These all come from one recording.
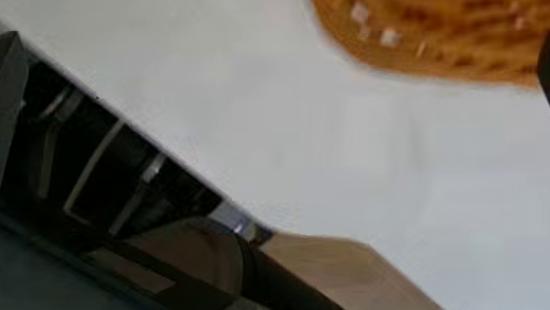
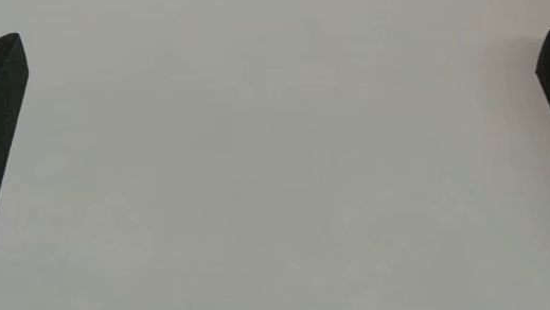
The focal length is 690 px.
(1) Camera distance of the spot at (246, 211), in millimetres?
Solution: 370mm
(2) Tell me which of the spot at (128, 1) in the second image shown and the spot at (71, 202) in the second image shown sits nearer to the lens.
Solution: The spot at (71, 202) in the second image shown
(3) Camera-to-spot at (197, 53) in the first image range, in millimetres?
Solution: 248mm
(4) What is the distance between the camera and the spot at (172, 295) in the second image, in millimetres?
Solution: 332mm
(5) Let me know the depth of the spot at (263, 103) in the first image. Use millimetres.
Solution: 270mm
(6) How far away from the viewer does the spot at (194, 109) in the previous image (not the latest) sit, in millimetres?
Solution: 262mm
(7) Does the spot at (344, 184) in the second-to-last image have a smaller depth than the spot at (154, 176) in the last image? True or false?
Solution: True
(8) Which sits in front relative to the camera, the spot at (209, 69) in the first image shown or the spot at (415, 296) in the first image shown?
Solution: The spot at (209, 69) in the first image shown
